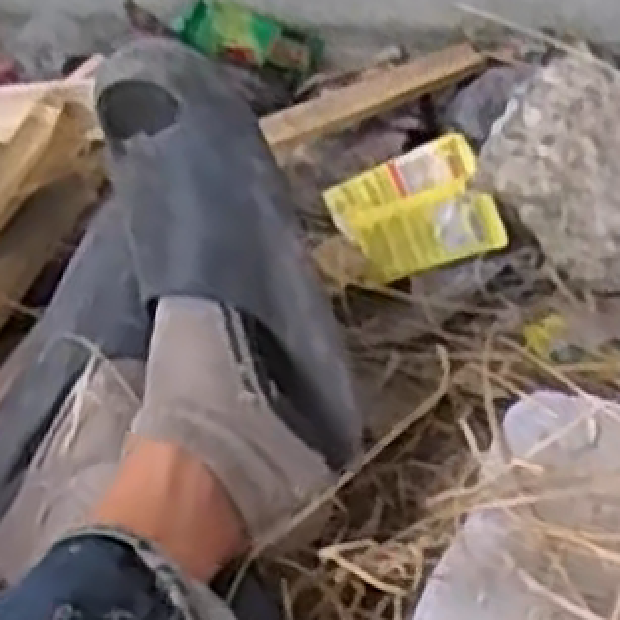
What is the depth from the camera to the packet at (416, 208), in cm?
111.6
